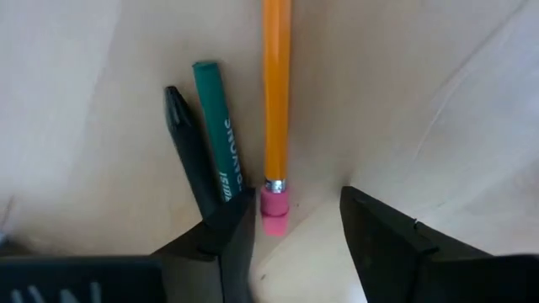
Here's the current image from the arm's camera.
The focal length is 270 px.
- Please state the horizontal and vertical adjustment that aligns the gripper's axis with the green crayon at x=218, y=126. Give it in cm. Format: JSON Count right and down as positive.
- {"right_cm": -2.8, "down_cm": -3.3}
- Relative to the gripper's current aim, how far over and up or down is the orange pencil at x=275, y=93, in cm? Format: JSON Use signs: + is right and down.
- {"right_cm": -0.9, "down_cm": -4.4}
- How far would the fingers have to move in a straight line to touch the black pen at x=189, y=144, in cm? Format: JSON
- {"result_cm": 4.7}
